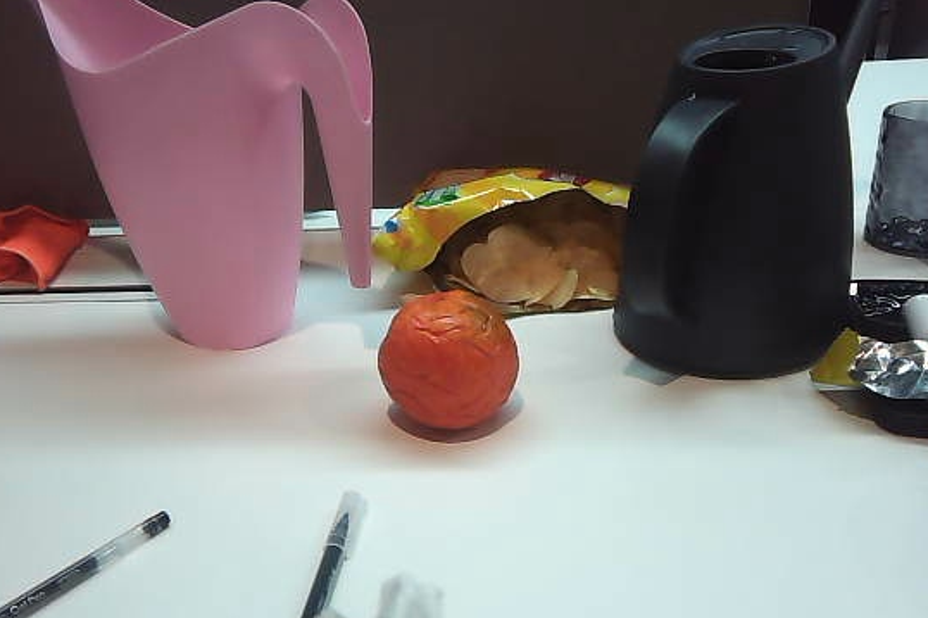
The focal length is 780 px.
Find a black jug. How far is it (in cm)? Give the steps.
Position in the image: (739, 228)
Opposite edges: (726, 376), (752, 28)
Span in pixels = √((752 − 726)² + (376 − 28)²) = 349 px
Physical span ≈ 20.2 cm
Depth = focal length × physical span ÷ span in pixels = 780 × 20.2 ÷ 349 = 45.1 cm
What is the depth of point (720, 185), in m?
0.408
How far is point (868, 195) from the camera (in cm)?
68.3
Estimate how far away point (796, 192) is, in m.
0.413
